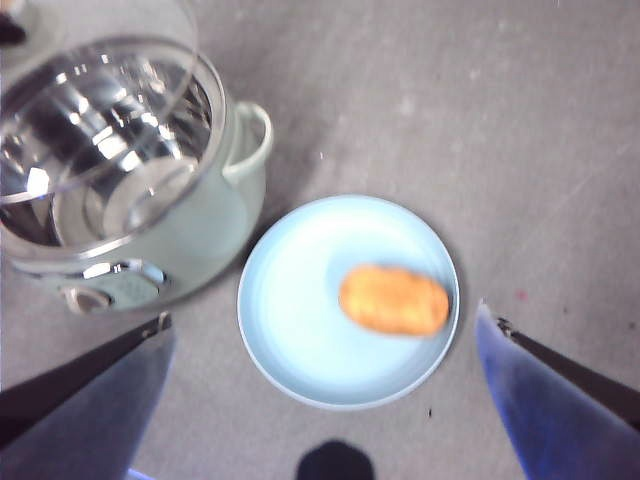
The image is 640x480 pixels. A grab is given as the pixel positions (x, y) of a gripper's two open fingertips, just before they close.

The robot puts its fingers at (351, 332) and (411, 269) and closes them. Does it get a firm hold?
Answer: Yes

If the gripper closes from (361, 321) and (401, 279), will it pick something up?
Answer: No

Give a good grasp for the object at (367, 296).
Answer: [[388, 350], [396, 264]]

